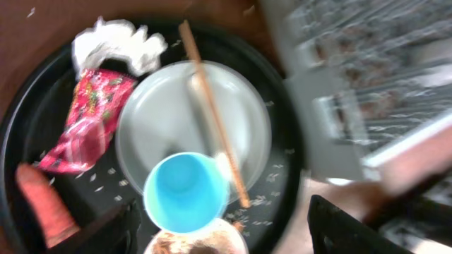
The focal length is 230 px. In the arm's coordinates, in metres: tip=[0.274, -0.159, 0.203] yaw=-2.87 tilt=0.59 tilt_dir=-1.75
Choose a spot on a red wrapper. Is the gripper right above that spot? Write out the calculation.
Red wrapper: pixel (104, 87)
Spot straight below the gripper: (180, 164)
Error right in the image ≈ -0.087 m
Error up in the image ≈ 0.086 m
Image right, in the arm's axes = (cos(yaw), sin(yaw)) = (cos(-2.87), sin(-2.87)) = (-0.963, -0.268)
Image up, in the arm's axes = (-sin(yaw), cos(yaw)) = (0.268, -0.963)
Move = error right · image right + error up · image up = -0.087 · (-0.963, -0.268) + 0.086 · (0.268, -0.963) = (0.107, -0.060) m
Goal = tip + move = (0.274, -0.159) + (0.107, -0.060) = (0.381, -0.219) m
Distance to move = √(0.107² + (-0.060)²) = 0.123 m
Lined up (within 0.02 m)? 0.123 ≥ 0.02, so no
